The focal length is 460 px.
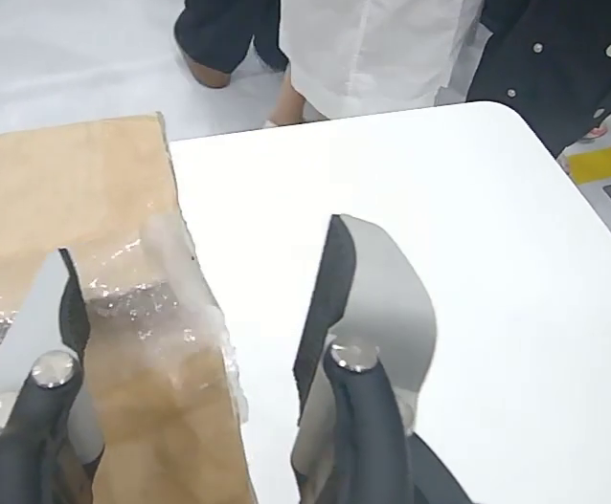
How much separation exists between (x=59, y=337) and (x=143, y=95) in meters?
1.385

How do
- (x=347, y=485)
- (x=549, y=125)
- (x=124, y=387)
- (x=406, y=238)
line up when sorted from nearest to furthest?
(x=347, y=485)
(x=124, y=387)
(x=406, y=238)
(x=549, y=125)

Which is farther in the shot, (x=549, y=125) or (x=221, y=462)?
(x=549, y=125)

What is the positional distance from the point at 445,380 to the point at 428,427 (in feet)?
0.118

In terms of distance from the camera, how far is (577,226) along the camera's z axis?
43.7 centimetres

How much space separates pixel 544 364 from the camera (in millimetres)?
365

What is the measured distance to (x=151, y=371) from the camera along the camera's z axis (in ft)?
0.452

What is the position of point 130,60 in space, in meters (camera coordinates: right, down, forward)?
(-0.560, -0.608, 1.391)

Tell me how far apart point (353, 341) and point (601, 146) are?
5.580ft

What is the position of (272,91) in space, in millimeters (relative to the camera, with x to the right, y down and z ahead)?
(-99, -474, 1381)

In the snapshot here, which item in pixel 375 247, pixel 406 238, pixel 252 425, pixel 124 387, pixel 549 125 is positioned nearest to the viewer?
pixel 375 247

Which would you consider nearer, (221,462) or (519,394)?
(221,462)

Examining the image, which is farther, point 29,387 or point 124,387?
point 124,387

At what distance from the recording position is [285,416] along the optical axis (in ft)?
1.042

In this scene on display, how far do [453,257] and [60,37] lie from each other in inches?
62.22

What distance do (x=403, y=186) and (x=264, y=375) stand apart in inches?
8.38

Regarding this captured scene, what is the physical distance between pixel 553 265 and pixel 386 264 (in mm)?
362

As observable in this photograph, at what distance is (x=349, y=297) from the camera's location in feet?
0.304

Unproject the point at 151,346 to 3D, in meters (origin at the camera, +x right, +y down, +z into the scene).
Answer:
(-0.048, 0.031, 0.140)

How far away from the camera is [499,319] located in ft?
1.243

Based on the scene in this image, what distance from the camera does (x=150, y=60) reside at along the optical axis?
1.401 meters

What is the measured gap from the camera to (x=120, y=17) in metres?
1.516

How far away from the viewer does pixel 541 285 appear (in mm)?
400
